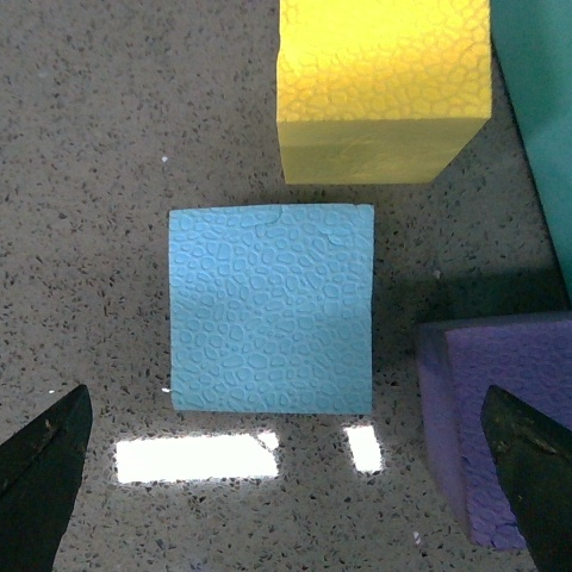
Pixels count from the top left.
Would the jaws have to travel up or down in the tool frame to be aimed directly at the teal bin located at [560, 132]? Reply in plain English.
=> In gripper coordinates, the vertical direction toward the teal bin located at [560, 132] is up.
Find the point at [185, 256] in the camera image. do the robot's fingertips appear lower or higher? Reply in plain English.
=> In the camera image, the robot's fingertips appear lower than the point at [185, 256].
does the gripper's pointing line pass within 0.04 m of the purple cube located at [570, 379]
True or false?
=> false
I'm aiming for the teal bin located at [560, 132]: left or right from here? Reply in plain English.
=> That's right.
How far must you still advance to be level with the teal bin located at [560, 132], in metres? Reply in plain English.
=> About 0.088 m, forward only.
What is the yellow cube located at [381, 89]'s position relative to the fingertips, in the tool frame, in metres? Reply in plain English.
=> Looks like 0.032 m to the right, 0.053 m up and 0.066 m forward.
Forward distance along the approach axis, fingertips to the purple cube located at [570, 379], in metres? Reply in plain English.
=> Roughly 0.020 m.
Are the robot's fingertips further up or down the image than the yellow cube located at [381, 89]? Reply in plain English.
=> In the image, the robot's fingertips appear further down.
